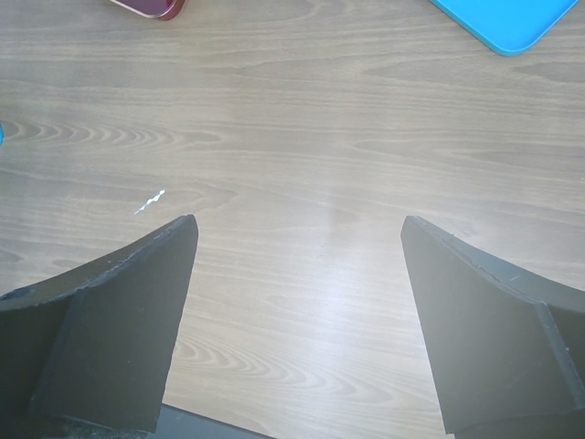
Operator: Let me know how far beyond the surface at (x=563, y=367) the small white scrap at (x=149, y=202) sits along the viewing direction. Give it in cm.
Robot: 33 cm
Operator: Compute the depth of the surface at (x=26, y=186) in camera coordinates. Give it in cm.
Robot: 44 cm
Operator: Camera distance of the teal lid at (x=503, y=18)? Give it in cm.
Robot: 32 cm
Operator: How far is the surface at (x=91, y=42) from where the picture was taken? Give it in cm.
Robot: 42 cm
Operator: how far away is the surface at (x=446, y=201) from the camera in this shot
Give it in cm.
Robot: 33 cm
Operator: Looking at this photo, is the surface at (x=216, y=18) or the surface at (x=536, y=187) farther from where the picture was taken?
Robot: the surface at (x=216, y=18)
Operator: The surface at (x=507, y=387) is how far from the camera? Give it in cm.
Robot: 8 cm
